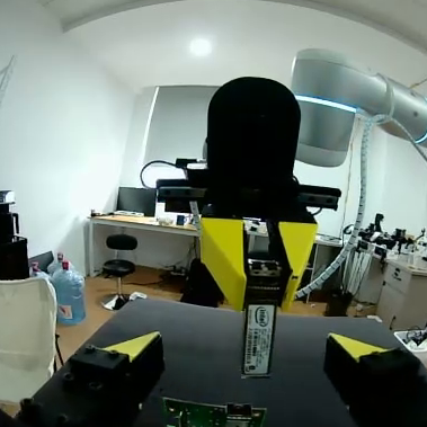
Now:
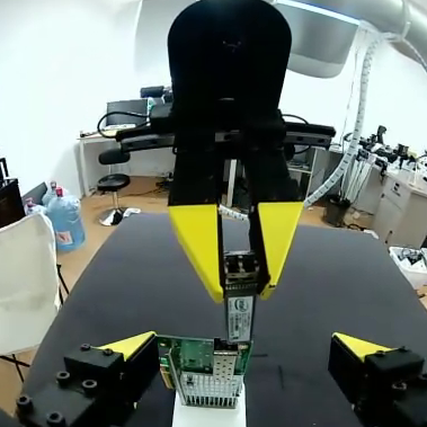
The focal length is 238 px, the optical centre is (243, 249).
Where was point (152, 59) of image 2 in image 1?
[164, 144]
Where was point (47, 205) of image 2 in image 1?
[52, 275]
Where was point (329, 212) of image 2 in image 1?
[331, 307]
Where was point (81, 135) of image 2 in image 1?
[92, 214]
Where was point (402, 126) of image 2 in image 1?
[398, 212]
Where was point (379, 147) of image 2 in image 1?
[377, 235]
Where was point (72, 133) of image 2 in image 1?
[84, 209]
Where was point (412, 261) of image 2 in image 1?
[418, 342]
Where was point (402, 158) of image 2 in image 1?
[401, 242]
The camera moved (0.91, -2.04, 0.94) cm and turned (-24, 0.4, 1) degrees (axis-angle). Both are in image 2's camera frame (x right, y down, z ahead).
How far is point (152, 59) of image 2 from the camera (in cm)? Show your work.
Match in image 1: (164, 144)
Lens distortion: too large to triangulate
Depth by eye ≈ 204.9 cm
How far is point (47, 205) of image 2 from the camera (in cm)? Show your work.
Match in image 1: (52, 275)
Lens distortion: too large to triangulate
Depth by eye ≈ 135.8 cm
